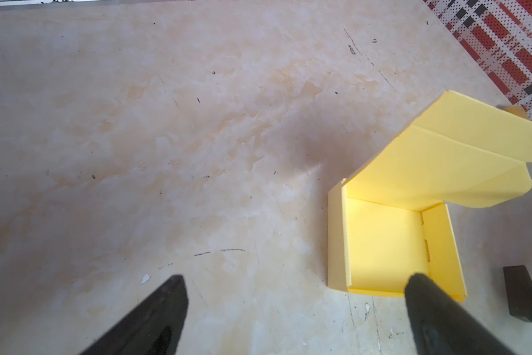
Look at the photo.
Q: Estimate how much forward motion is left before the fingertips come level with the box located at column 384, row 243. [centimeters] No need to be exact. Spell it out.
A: Sixteen centimetres.
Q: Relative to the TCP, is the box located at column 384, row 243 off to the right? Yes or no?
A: Yes.
